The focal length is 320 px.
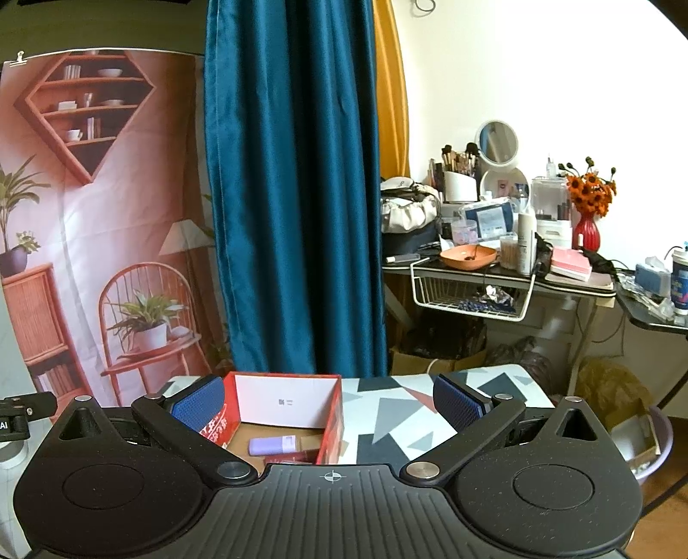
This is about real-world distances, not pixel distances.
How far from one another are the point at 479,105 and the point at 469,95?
0.078m

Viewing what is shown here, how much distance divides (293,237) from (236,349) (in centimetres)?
32.3

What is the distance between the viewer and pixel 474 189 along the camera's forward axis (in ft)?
3.524

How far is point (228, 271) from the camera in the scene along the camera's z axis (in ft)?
2.384

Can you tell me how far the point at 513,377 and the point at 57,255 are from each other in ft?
4.803

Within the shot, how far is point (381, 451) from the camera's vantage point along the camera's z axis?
1.838ft

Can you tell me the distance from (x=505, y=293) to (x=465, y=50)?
1346 millimetres

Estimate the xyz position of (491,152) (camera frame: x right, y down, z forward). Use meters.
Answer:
(0.650, -0.592, 1.066)

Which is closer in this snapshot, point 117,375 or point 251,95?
point 251,95

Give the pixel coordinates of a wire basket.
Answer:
(473, 297)

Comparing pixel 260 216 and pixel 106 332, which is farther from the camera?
pixel 106 332

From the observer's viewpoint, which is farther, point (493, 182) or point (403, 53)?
point (403, 53)

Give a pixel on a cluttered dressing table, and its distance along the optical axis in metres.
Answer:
[516,267], 0.754 metres

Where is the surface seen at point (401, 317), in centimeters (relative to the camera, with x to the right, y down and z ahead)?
(30.5, 6.9, 132.4)

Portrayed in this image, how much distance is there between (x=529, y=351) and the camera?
120.5 centimetres

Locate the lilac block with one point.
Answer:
(267, 445)

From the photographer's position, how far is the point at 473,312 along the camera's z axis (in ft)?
2.657

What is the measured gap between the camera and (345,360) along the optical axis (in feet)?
2.911

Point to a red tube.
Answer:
[288, 459]

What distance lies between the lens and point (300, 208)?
755 mm

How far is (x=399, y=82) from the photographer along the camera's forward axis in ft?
4.402
